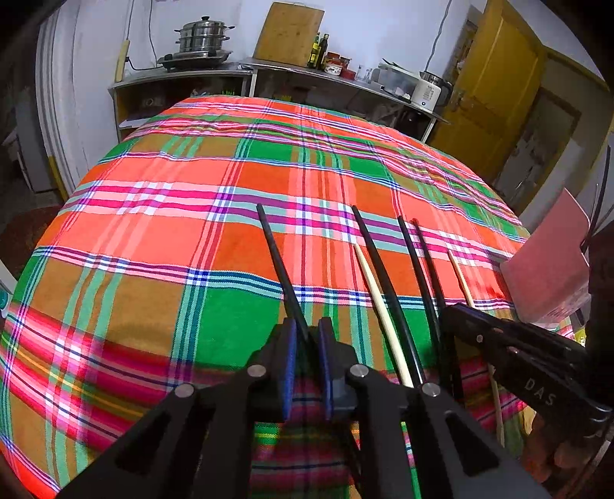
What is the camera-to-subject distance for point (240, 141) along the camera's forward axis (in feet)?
0.763

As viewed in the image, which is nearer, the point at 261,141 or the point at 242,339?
the point at 242,339

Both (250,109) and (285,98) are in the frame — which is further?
(285,98)

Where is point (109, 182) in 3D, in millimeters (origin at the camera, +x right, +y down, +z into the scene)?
(-182, -76, 157)

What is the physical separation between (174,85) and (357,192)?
4.054 feet

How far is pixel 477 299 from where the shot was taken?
17.6cm

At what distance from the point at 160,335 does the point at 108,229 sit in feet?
0.317

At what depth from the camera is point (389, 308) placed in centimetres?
14.9

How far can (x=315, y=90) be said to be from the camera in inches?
45.02

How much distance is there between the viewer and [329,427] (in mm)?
97

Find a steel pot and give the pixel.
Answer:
(202,41)

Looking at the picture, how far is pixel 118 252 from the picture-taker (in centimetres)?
12.2

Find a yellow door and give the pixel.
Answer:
(495, 84)

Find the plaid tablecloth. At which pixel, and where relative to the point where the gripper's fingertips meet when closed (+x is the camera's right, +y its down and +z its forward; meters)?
(153,191), offset (-0.124, -0.094, 0.030)

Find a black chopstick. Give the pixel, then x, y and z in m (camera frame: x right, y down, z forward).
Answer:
(276, 253), at (-0.017, -0.007, 0.152)

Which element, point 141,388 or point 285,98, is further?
point 285,98

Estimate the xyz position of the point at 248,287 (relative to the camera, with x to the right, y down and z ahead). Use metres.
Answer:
(-0.031, 0.013, 0.133)

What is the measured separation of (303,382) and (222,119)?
33.1 cm

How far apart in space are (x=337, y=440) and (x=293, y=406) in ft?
0.098

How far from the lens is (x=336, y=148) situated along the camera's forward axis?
0.267m

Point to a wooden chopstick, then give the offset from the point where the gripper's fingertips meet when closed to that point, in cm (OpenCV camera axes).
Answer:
[374,291], offset (4.7, -1.7, 1.9)

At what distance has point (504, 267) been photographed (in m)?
0.216
